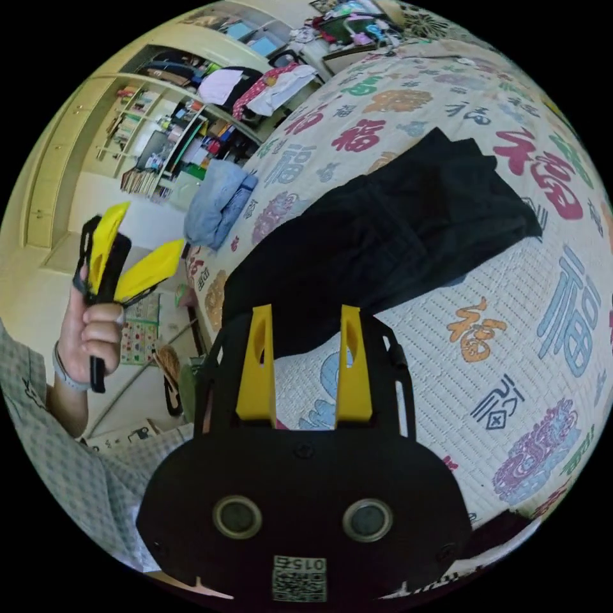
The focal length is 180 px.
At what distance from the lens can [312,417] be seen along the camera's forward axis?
215 mm

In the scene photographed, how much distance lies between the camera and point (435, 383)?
0.459 feet

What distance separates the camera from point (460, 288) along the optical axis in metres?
0.135

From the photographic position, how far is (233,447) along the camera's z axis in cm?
4.3

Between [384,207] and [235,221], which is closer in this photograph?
[384,207]

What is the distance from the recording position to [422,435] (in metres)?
0.136

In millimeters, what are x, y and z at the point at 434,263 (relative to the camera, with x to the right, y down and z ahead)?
(120, -44, 142)

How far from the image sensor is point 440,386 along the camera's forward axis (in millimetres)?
136

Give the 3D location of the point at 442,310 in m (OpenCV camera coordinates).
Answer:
(0.131, 0.000, 0.145)

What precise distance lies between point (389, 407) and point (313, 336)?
15.4 cm

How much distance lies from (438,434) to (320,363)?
0.532 feet

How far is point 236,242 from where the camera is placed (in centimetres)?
40.8

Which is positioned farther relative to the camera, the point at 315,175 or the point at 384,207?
the point at 315,175

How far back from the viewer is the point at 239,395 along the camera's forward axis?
0.065 m

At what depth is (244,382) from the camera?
0.231 ft

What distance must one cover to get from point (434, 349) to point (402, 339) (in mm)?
35

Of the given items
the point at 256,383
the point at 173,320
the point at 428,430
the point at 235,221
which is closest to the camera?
the point at 256,383

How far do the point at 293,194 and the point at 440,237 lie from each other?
10.80 inches

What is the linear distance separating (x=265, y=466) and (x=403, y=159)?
0.963 feet

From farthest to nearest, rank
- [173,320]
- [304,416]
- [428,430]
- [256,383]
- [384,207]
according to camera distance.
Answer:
[173,320]
[304,416]
[384,207]
[428,430]
[256,383]

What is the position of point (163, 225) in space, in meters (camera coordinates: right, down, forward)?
(-1.665, -0.974, 1.521)

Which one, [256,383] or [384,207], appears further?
[384,207]

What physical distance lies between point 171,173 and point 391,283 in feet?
6.542
